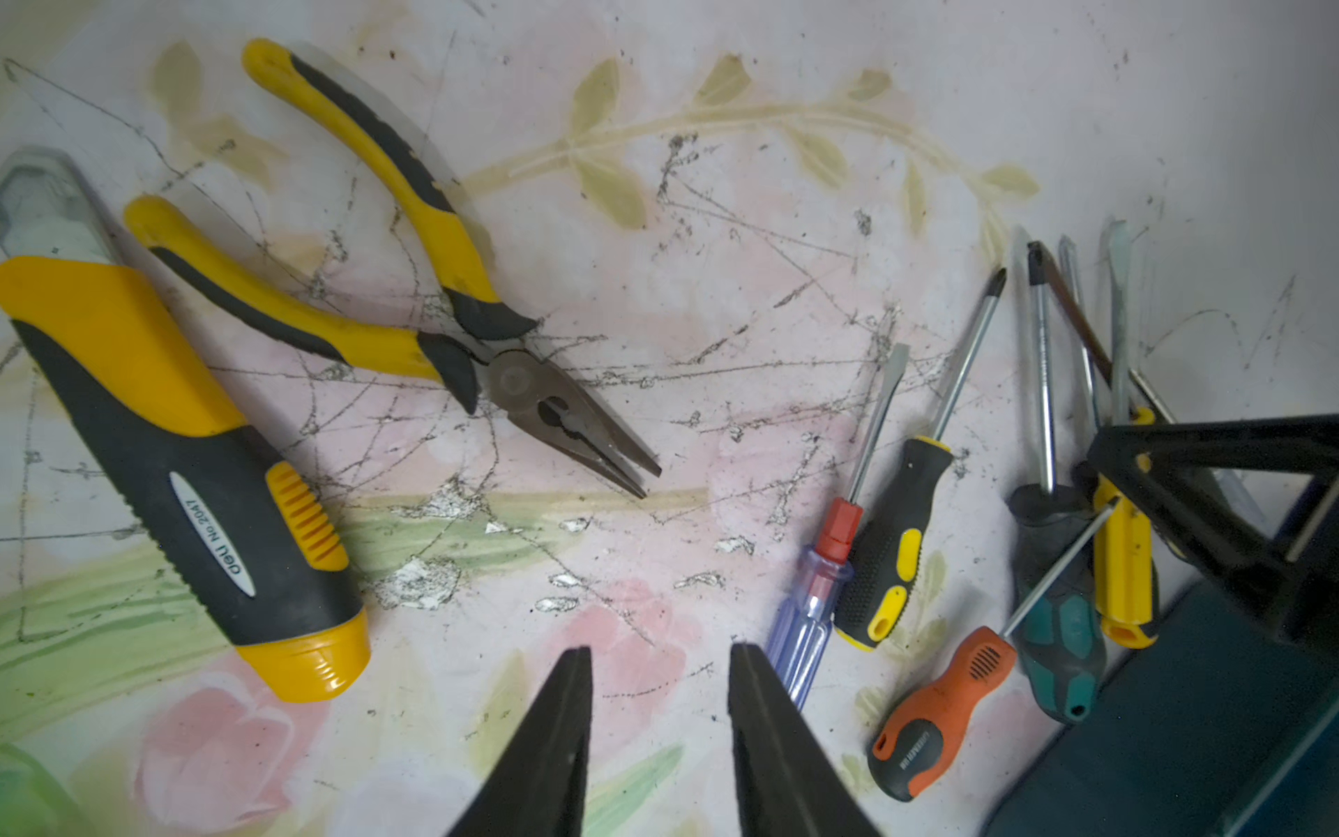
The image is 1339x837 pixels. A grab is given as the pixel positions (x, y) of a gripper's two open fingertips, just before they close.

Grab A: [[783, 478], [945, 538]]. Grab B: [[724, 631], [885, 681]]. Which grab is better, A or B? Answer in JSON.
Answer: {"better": "A", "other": "off_balance"}

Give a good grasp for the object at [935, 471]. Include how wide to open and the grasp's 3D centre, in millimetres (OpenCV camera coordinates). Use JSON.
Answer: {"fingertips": [[767, 536], [926, 557]], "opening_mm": 80, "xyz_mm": [80, 54, 199]}

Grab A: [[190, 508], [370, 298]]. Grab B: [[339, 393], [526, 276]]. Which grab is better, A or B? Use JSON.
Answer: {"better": "B", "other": "blocked"}

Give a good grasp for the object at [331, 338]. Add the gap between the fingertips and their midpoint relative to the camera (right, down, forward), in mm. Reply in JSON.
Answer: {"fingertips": [[333, 401], [486, 173]], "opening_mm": 83, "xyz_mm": [-79, -36, 148]}

